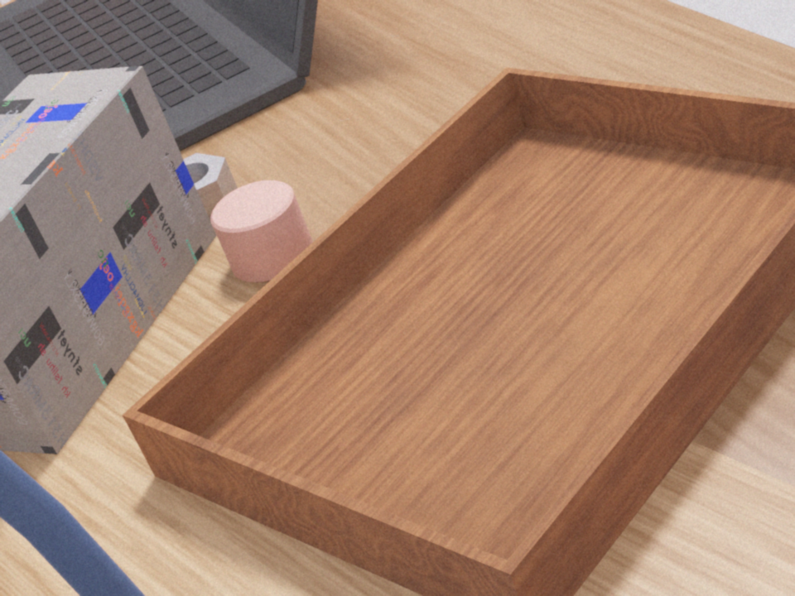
Not the pixel distance, the real one: how far is the surface at 159,376 from the surface at 290,295? ~76 millimeters.
Say how far the cylinder at 260,229 is from the surface at 523,172. ~132 millimeters.
closest to cam between the surface at 609,83 and the surface at 497,459? The surface at 497,459.
Which is farther from the spot the photo was taken from, the surface at 176,90 or the surface at 523,172? The surface at 176,90.
Depth estimate for the cylinder at 260,229, please. ~667 millimeters.
Please tell me the depth of the surface at 290,295 as seen from the camera. ~624 millimeters.
